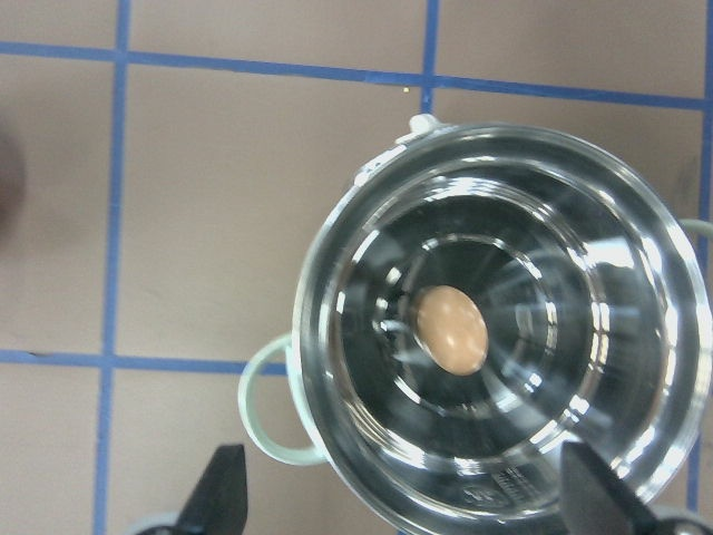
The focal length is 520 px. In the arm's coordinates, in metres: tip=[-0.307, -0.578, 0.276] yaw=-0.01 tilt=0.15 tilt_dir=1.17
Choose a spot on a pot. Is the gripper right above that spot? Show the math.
Pot: pixel (526, 220)
Spot straight below the gripper: (360, 357)
Offset right in the image ≈ 0.123 m
Offset up in the image ≈ 0.100 m
Image right, in the arm's axes = (cos(yaw), sin(yaw)) = (cos(-0.01), sin(-0.01)) = (1.000, -0.010)
Image up, in the arm's axes = (-sin(yaw), cos(yaw)) = (0.010, 1.000)
Move = offset right × image right + offset up × image up = 0.123 × (1.000, -0.010) + 0.100 × (0.010, 1.000) = (0.124, 0.099) m
Target = tip + move = (-0.307, -0.578) + (0.124, 0.099) = (-0.183, -0.479) m
Distance to move = √(0.124² + 0.099²) = 0.159 m
Lined up (within 0.02 m)? 0.159 ≥ 0.02, so no
